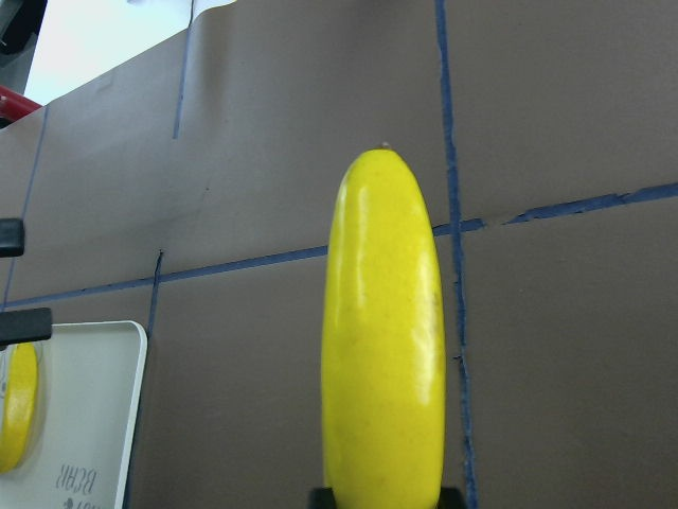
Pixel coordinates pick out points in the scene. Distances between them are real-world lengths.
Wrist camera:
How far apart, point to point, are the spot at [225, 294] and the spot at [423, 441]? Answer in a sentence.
The straight-line distance between the spot at [225, 294] and the spot at [423, 441] is 462 millimetres.

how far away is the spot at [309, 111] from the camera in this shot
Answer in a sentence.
The distance from the camera to the spot at [309, 111] is 567 millimetres.

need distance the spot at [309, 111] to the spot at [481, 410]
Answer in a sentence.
The vector from the spot at [309, 111] to the spot at [481, 410] has a length of 371 millimetres.

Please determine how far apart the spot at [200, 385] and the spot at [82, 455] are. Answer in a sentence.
Taking depth into account, the spot at [200, 385] and the spot at [82, 455] are 215 millimetres apart.

